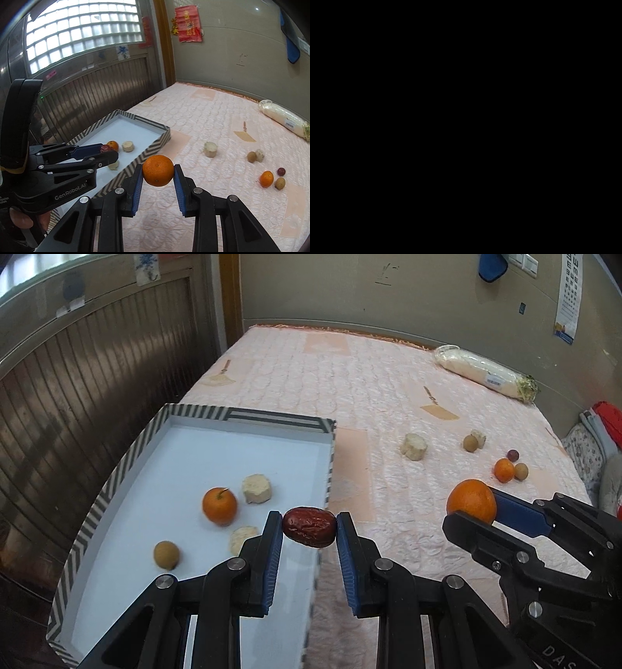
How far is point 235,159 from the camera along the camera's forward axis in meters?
0.223

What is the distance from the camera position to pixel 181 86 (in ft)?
2.037

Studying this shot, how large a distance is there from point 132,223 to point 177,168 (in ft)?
0.450

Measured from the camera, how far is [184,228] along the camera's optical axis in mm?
143

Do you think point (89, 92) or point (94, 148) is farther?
point (89, 92)

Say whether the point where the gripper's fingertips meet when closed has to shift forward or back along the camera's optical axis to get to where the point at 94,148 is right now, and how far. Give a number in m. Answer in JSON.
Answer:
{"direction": "forward", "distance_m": 0.036}

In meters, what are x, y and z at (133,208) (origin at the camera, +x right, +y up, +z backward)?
(-0.015, -0.045, -0.066)

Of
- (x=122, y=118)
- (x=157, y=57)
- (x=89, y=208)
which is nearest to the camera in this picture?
(x=89, y=208)

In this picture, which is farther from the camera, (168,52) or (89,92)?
(168,52)

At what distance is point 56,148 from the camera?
123 mm

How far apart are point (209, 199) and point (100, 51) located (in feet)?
1.945

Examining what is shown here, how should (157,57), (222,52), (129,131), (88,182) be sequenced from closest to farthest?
(88,182)
(129,131)
(222,52)
(157,57)

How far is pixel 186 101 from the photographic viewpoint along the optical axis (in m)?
0.460

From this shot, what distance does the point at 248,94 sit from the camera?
1.750ft

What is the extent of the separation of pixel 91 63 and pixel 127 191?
0.522 metres

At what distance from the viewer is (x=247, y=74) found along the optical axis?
0.472 metres

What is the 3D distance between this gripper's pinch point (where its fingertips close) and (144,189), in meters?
0.101

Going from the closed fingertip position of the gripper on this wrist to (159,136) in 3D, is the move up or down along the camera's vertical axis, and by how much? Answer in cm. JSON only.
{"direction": "up", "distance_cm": 4.1}

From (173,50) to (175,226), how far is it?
0.930 m

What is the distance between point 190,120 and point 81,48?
1.713ft

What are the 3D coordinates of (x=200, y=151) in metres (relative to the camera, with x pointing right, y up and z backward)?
(0.103, -0.032, -0.258)

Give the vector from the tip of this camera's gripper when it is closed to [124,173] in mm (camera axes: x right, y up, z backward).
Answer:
(-59, -29, -78)

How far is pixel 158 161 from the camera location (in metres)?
0.111

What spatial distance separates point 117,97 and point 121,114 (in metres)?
0.226

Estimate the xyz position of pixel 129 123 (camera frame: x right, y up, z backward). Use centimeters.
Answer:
(-8.4, 4.5, -37.9)

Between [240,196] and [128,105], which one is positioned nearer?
[240,196]

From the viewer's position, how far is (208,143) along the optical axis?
0.248m
